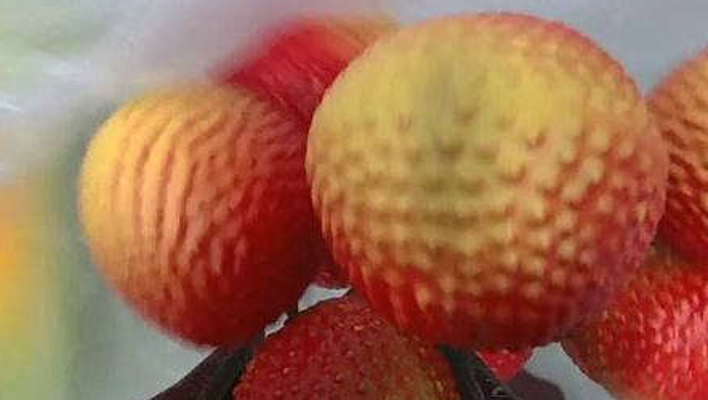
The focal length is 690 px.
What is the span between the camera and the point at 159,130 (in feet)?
0.349

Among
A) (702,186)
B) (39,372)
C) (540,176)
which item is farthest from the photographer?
(39,372)

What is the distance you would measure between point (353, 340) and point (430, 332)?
0.065ft

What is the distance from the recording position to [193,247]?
0.334 feet

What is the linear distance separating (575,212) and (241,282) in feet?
0.166

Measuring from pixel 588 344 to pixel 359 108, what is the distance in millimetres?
65

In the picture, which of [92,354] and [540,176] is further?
[92,354]

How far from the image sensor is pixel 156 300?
0.106m

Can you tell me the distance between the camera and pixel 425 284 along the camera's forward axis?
8.5 centimetres

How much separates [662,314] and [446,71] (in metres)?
0.060

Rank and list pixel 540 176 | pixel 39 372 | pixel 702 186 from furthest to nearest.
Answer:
1. pixel 39 372
2. pixel 702 186
3. pixel 540 176

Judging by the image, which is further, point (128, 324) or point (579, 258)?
point (128, 324)

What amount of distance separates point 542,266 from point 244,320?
0.050m

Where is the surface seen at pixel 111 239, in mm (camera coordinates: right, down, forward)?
(-36, 6, 105)

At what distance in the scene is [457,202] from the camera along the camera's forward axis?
0.268ft

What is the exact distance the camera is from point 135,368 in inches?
12.40

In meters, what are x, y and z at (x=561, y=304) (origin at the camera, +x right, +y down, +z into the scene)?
(0.026, 0.013, 0.083)

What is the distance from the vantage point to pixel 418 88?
0.085 metres

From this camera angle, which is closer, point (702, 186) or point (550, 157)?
point (550, 157)

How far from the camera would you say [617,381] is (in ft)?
0.395

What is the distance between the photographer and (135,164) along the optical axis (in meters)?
0.105

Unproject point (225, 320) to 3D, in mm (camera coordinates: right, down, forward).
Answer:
(-20, 19, 107)
